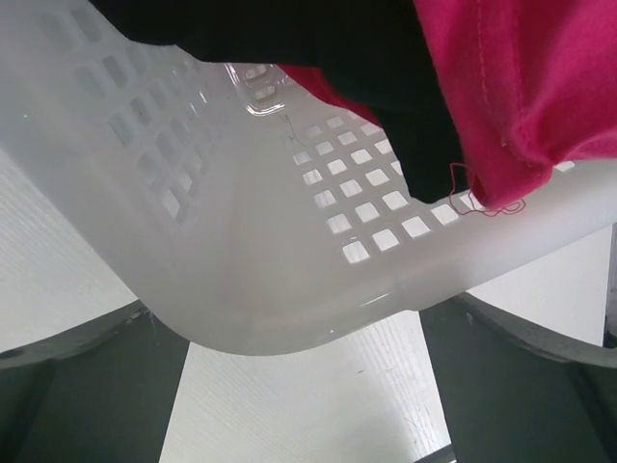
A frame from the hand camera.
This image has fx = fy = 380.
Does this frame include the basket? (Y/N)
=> Y
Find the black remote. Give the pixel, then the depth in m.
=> not found
